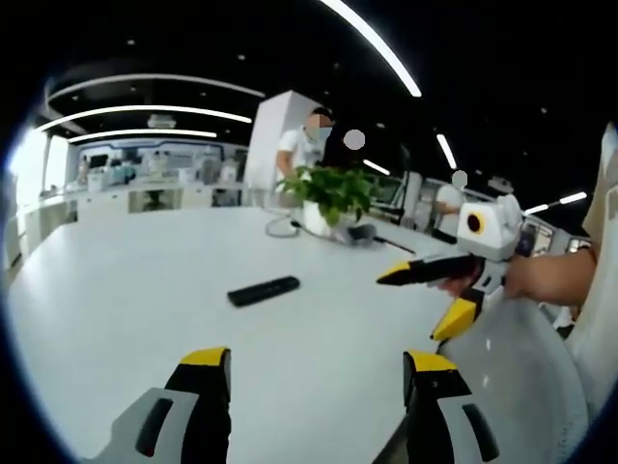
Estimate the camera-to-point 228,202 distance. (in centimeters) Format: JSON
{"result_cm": 315.0}
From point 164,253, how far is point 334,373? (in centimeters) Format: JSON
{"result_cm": 48.4}
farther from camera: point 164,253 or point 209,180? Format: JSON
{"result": "point 209,180"}
